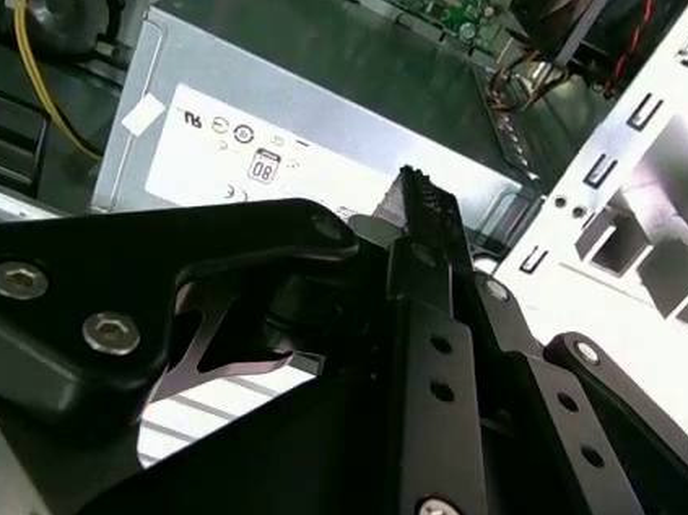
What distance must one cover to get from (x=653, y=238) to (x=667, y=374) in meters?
0.127

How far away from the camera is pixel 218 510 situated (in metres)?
0.066

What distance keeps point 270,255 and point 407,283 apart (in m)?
0.025

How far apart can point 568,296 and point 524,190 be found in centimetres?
23.8

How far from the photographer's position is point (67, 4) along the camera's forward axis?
0.345 meters

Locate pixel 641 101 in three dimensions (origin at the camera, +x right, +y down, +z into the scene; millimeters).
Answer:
(88, -46, 186)

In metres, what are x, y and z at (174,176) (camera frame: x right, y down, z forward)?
(-0.059, -0.028, 0.226)

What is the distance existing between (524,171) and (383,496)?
0.600 feet

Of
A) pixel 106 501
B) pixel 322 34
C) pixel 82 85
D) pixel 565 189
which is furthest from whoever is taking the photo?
pixel 82 85

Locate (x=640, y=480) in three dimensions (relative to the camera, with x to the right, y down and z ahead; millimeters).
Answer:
(47, 35, 100)

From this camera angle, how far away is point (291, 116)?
21.2 cm

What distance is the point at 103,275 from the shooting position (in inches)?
3.35

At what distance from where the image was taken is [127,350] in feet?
0.250

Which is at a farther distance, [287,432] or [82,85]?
[82,85]

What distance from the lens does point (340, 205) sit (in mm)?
228

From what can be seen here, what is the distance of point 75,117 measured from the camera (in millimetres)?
325

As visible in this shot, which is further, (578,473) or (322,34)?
(322,34)

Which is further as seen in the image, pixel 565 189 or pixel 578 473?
pixel 565 189

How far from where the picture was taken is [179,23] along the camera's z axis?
0.199m

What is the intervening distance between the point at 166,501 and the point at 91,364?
0.018 meters

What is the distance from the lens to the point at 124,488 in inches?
2.55

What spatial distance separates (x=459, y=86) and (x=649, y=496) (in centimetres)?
22.0

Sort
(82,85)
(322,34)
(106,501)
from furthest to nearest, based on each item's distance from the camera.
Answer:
(82,85)
(322,34)
(106,501)
